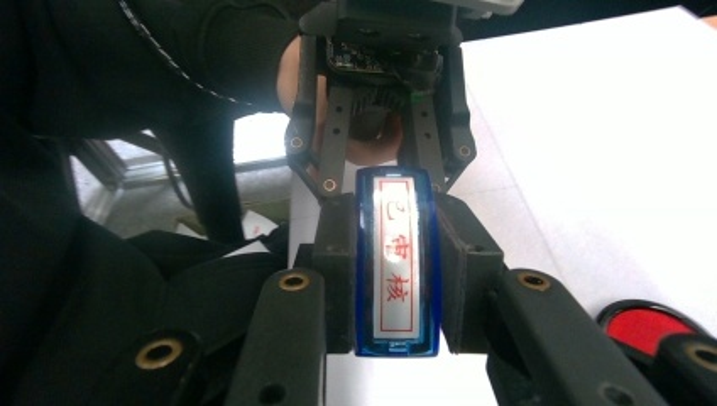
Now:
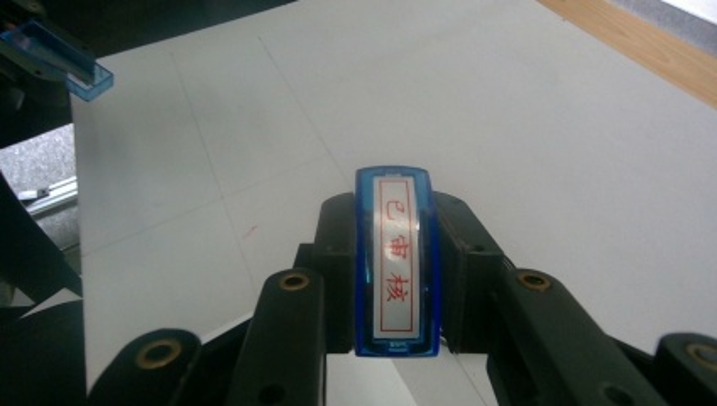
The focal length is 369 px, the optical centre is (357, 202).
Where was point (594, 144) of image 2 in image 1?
out of view
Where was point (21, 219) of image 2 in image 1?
[230, 177]
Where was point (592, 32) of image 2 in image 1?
out of view
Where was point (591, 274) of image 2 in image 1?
out of view
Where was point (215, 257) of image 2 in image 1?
hidden
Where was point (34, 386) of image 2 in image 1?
[247, 310]
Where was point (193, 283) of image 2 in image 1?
hidden
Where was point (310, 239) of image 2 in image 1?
hidden
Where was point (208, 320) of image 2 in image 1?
hidden
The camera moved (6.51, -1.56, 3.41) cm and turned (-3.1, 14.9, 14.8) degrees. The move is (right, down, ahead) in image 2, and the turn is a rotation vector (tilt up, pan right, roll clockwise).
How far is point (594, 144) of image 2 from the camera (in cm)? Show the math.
In image 1: out of view, so can't triangulate
Depth by eye ≈ 29.2 cm
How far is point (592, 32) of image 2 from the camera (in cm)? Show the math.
In image 1: out of view, so can't triangulate
Depth by eye ≈ 39.8 cm
